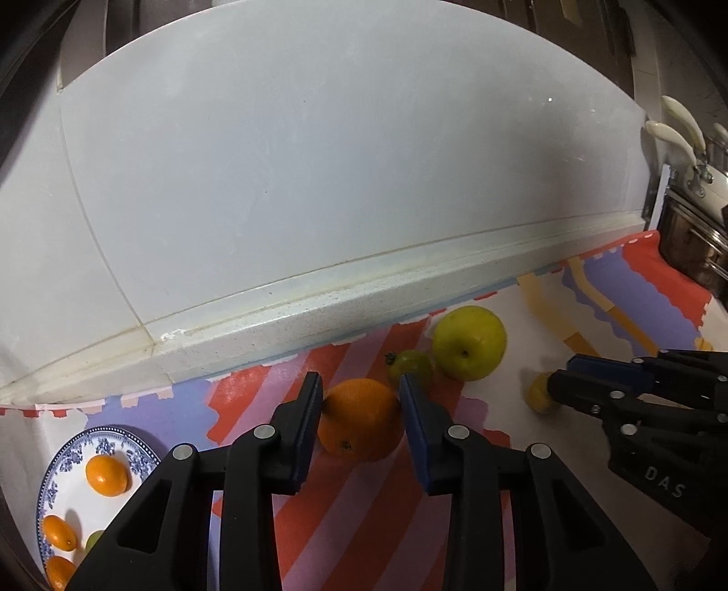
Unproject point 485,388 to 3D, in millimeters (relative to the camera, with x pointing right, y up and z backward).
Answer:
(83, -52, -167)

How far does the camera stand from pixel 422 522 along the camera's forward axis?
11.0 centimetres

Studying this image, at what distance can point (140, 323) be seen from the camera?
15.8cm

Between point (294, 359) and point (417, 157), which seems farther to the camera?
point (294, 359)

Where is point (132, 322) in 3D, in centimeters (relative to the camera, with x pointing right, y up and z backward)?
(-16.7, -0.9, -15.5)

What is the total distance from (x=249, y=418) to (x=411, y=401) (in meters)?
0.120

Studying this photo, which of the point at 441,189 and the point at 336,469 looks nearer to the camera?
the point at 336,469

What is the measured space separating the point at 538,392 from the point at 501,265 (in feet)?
0.376

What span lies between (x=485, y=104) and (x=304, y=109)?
122 mm

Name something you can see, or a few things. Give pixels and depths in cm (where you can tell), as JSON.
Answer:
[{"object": "big yellow-green fruit", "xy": [469, 348], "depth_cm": 15.1}, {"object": "blue-patterned plate", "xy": [118, 432]}, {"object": "white ledge", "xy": [319, 314], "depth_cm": 18.7}, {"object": "orange", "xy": [360, 418], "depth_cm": 10.1}, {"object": "steel pot", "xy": [692, 246]}]

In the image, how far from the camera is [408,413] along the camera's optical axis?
9.6 centimetres

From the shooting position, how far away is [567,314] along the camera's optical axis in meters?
0.205

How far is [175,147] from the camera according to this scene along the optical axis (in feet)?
0.348

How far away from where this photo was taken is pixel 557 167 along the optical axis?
186mm

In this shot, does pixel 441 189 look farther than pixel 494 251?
No

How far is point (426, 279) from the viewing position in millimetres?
198

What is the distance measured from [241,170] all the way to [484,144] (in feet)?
0.527

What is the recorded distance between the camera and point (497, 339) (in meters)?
0.151
